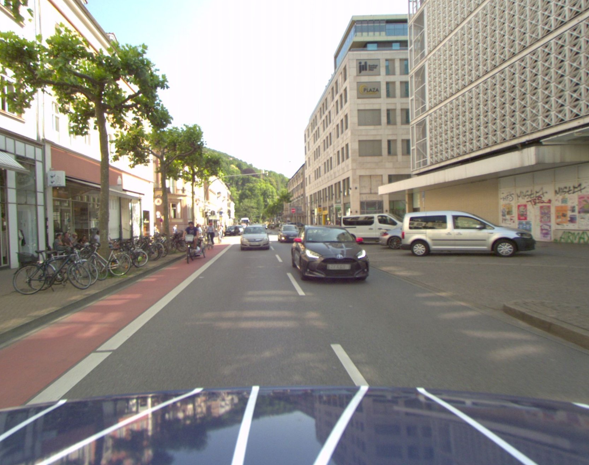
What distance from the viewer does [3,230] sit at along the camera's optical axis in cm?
1106

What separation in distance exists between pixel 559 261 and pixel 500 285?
4.65 m

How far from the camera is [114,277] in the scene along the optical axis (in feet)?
31.0

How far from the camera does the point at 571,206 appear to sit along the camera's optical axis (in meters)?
16.2

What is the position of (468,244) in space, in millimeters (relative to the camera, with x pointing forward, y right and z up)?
(12594, 6196, -431)

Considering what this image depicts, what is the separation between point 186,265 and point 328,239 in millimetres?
6225

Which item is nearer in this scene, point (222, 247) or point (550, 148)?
point (550, 148)

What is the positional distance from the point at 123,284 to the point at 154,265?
4133mm

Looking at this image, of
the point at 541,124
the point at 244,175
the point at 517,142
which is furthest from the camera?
the point at 244,175

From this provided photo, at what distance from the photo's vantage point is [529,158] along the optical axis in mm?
14864

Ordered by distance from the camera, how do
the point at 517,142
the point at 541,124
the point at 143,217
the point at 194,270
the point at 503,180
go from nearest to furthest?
1. the point at 194,270
2. the point at 541,124
3. the point at 517,142
4. the point at 503,180
5. the point at 143,217

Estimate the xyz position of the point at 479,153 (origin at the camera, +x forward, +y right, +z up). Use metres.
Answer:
(20.54, 10.72, 4.74)

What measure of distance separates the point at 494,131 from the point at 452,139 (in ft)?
12.2

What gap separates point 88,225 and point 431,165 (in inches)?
974

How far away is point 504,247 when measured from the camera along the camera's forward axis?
12.0 meters

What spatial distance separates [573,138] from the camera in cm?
1460

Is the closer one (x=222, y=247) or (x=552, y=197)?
(x=552, y=197)

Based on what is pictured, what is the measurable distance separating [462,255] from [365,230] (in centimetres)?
738

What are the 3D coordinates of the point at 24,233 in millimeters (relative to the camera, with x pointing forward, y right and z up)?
(12221, -11451, -47)

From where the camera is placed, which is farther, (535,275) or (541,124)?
(541,124)

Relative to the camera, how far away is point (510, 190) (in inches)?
770

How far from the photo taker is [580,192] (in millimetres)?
15813

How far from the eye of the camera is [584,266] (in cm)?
1020
